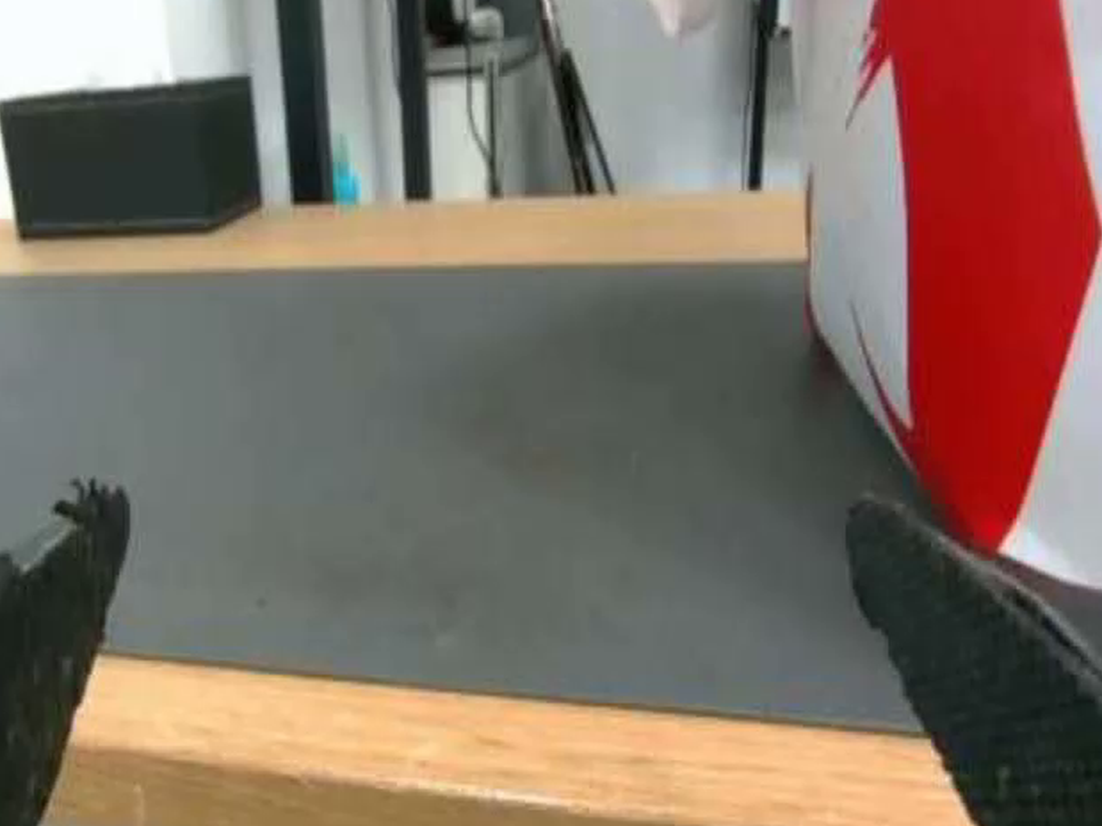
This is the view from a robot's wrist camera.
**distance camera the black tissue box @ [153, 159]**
0.773 metres

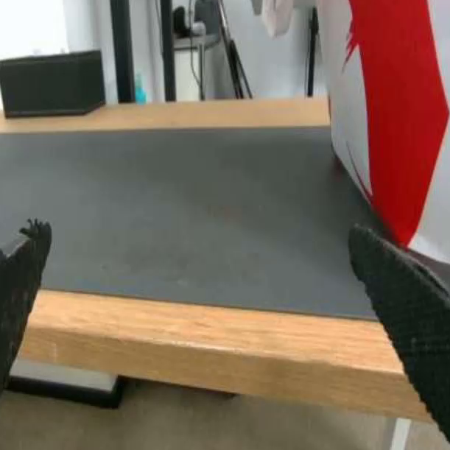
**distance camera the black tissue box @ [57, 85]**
0.774 metres

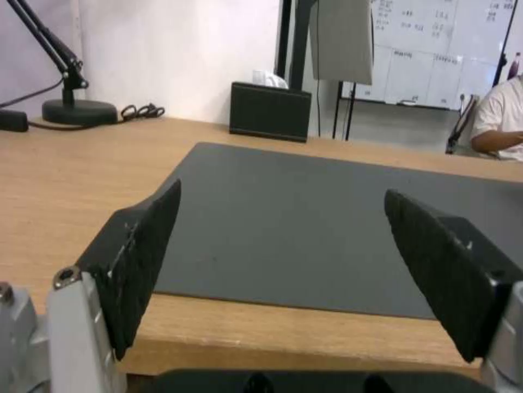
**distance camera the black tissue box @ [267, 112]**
0.677 metres

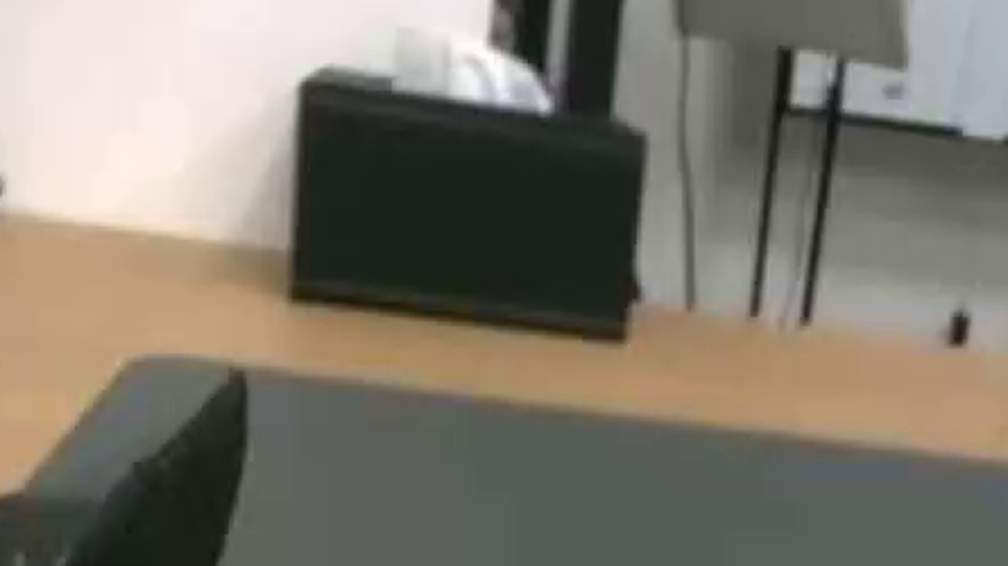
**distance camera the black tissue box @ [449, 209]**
0.647 metres

